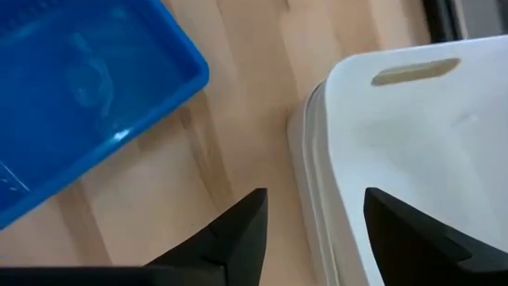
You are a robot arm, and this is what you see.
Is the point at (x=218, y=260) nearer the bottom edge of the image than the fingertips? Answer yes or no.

yes

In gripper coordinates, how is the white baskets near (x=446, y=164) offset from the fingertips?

0.127 m to the right / 0.050 m down / 0.161 m forward

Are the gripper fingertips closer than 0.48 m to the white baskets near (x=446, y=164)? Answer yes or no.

yes

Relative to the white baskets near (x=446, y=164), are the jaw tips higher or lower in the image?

lower

